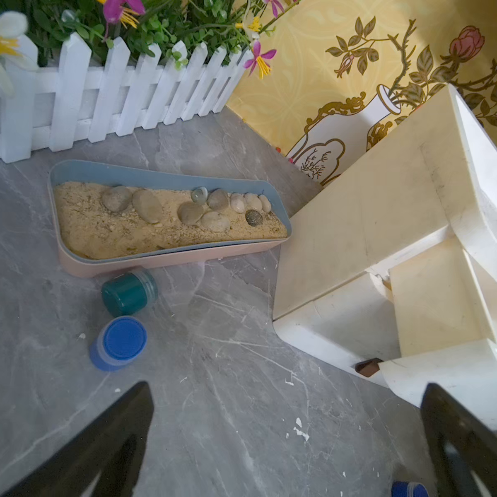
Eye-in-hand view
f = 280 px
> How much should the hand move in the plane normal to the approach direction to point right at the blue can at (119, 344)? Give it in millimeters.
left by 125, down by 73
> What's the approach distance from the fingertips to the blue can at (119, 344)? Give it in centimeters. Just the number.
9.3
